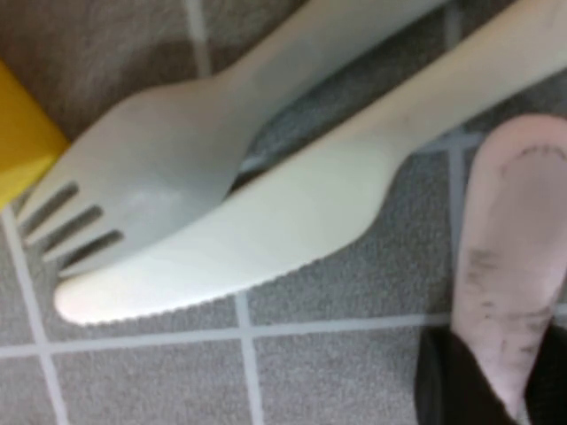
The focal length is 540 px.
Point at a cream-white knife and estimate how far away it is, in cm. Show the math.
Location: (317, 201)
Edge pixels: (307, 148), (360, 234)
Span in the image = √((360 - 307)² + (234 - 148)²) = 101 px
Physical span ≈ 2.0 cm
Depth = focal length · physical span / span in the image = 540 · 2.0 / 101 = 10.7 cm
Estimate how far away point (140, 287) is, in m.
0.11
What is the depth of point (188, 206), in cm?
10.4
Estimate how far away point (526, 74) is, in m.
0.09
